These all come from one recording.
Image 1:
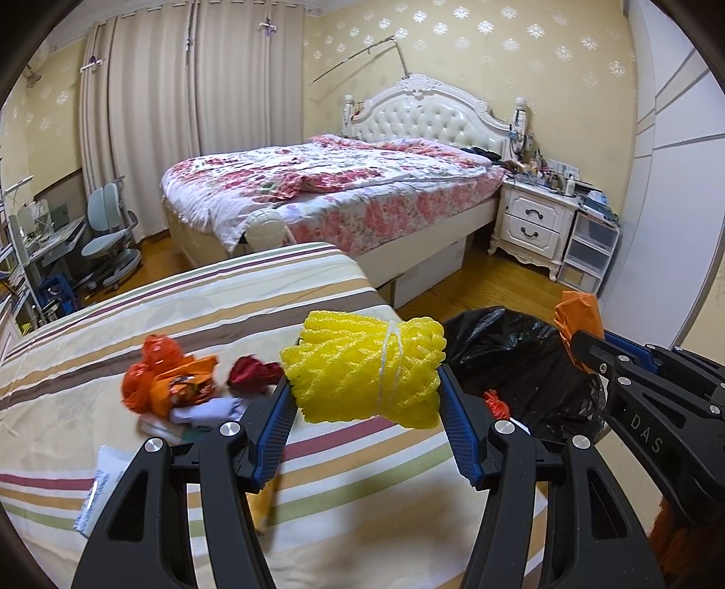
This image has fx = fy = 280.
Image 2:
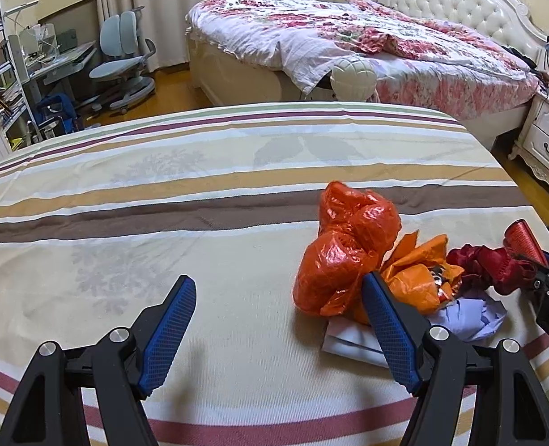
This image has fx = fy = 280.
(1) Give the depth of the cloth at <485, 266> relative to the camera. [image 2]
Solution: 4.7 inches, roughly.
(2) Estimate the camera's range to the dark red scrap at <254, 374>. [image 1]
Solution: Estimated at 6.8 inches.
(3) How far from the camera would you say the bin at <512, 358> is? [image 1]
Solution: Estimated at 15.2 inches.
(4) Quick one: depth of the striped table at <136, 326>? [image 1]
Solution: The striped table at <136, 326> sits about 10.1 inches away.
